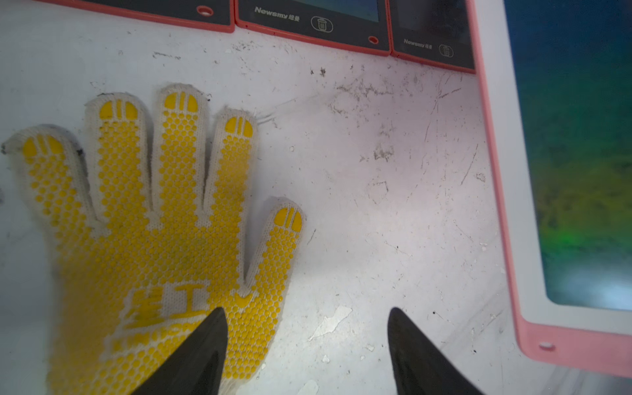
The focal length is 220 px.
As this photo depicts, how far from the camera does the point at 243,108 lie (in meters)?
0.169

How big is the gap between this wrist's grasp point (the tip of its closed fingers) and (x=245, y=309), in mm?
70

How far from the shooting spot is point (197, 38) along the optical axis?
0.163m

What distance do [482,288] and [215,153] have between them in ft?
0.929

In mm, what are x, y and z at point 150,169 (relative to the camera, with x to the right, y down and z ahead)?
(-104, -15, 141)

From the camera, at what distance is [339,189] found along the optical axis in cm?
18.9

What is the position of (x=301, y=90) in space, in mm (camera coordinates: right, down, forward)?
(-10, -82, 186)

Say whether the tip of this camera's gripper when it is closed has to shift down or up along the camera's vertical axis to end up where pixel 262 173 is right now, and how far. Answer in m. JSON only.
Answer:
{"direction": "up", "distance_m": 0.065}

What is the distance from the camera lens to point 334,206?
18.6 cm

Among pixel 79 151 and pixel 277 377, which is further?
pixel 277 377

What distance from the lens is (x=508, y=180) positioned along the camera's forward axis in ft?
0.301

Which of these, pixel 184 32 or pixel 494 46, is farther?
pixel 184 32

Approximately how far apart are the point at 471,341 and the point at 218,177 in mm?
275

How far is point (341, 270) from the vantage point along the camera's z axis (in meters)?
0.181

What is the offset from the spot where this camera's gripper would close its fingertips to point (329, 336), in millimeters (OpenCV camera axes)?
(13, 53, 76)

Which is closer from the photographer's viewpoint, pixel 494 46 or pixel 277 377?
pixel 494 46

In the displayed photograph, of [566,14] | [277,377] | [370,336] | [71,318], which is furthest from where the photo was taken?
[370,336]

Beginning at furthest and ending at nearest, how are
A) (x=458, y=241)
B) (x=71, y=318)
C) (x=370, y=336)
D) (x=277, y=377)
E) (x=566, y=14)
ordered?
(x=458, y=241) → (x=370, y=336) → (x=277, y=377) → (x=71, y=318) → (x=566, y=14)

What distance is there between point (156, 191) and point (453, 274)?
26.3cm

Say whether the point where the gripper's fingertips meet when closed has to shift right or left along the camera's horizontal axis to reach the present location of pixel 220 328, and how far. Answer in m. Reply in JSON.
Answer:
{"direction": "left", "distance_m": 0.036}

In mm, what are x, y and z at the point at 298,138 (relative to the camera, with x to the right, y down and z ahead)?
(-12, -43, 181)

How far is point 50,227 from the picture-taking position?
119 millimetres

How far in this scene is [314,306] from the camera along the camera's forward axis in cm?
17.1

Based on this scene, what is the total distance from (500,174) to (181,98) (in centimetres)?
18.3

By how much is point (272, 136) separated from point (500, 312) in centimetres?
29.0

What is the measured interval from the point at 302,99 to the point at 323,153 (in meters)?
0.046

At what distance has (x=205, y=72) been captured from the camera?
0.162m
